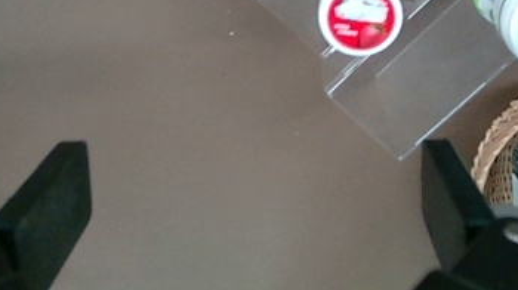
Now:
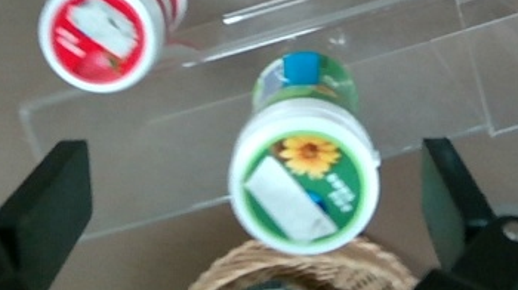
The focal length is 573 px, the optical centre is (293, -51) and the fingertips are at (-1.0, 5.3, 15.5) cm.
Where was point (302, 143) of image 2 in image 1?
out of view
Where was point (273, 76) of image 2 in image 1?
out of view
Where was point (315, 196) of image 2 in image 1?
out of view
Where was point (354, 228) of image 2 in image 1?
out of view
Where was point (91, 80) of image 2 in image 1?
[370, 47]
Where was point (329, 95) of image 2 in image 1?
out of view
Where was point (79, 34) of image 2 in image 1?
[349, 22]
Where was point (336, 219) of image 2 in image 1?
out of view
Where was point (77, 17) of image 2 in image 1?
[343, 11]
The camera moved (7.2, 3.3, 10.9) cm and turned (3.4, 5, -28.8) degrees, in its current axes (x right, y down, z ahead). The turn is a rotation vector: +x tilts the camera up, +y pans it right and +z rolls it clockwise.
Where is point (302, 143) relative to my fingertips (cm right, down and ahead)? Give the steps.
Same point in image 1: out of view, so can't triangulate
Estimated depth ≈ 20.5 cm
Right of the camera = (x − centre x) × depth / focal length = (302 − 293) × 20.5 / 573 = 0.3 cm
Down from the camera = (y − centre y) × depth / focal length = (143 − (-51)) × 20.5 / 573 = 6.9 cm
Offset = (right, down, depth) − fingertips = (0.3, 6.9, 20.5) − (-1.0, 5.3, 15.5) = (1.3, 1.6, 5.0) cm
Is that point where the fingertips would close? no
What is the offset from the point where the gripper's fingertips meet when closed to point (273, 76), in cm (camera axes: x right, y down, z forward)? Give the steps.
Same point in image 1: out of view, so can't triangulate
Estimated depth ≈ 26.8 cm
Right of the camera = (x − centre x) × depth / focal length = (273 − 293) × 26.8 / 573 = -0.9 cm
Down from the camera = (y − centre y) × depth / focal length = (76 − (-51)) × 26.8 / 573 = 5.9 cm
Offset = (right, down, depth) − fingertips = (-0.9, 5.9, 26.8) − (-1.0, 5.3, 15.5) = (0.1, 0.6, 11.3) cm
Is that point where the fingertips would close? no
